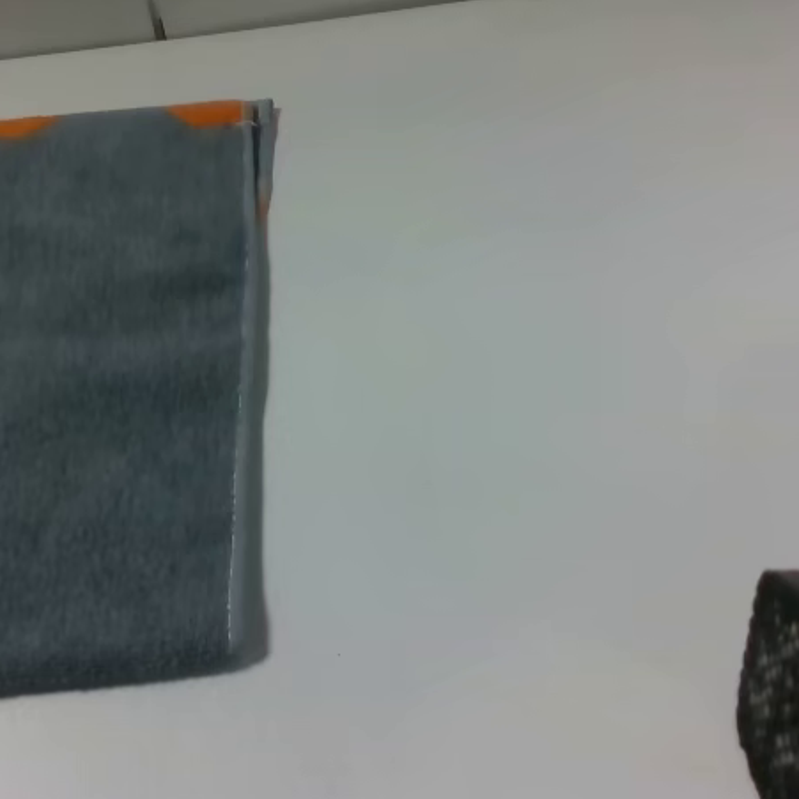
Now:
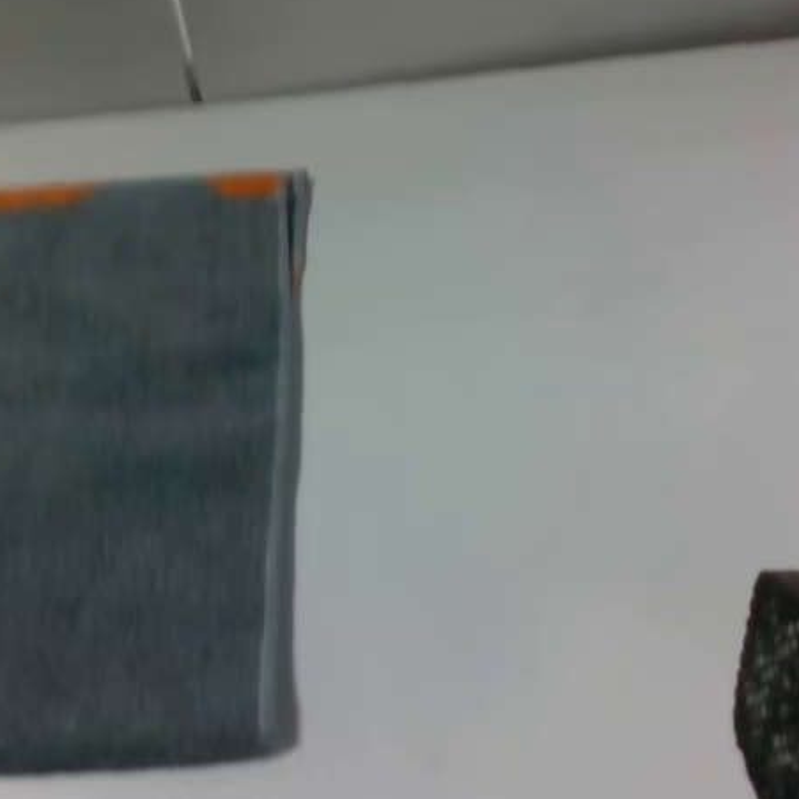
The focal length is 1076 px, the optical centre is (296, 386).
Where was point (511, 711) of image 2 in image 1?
[484, 615]
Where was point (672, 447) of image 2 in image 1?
[646, 354]
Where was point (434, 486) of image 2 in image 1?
[405, 400]
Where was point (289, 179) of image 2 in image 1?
[254, 107]
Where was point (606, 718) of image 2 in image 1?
[582, 619]
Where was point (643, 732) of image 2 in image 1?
[620, 631]
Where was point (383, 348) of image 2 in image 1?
[351, 268]
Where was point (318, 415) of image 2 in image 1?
[285, 336]
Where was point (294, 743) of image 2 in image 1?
[265, 654]
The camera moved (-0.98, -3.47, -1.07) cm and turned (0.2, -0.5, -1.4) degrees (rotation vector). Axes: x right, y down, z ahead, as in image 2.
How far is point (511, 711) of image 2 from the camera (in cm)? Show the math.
Match in image 1: (484, 615)
Lens distortion: small
Corrected for the turn = (484, 615) rotated by (-0.2, 0.5, 1.4) degrees = (488, 624)
Shift in y = 624 - 711 = -87 px
Pixels from centre = 624 - 386 = 238 px
Depth = (focal length × move down - pixels from centre × move ahead) / shift = (1076 × (-3.47) - 238 × (-1.07)) / (-87) = (-3733.72 - (-254.66)) / (-87) = -3479.06 / (-87) = 40.0 cm
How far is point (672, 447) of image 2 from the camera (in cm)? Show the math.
Match in image 1: (646, 354)
Lens distortion: small
Corrected for the turn = (646, 354) rotated by (-0.2, 0.5, 1.4) degrees = (657, 366)
Shift in y = 366 - 447 = -81 px
Pixels from centre = 366 - 386 = -20 px
Depth = (focal length × move down - pixels from centre × move ahead) / shift = (1076 × (-3.47) - (-20) × (-1.07)) / (-81) = (-3733.72 - 21.4) / (-81) = -3755.12 / (-81) = 46.4 cm
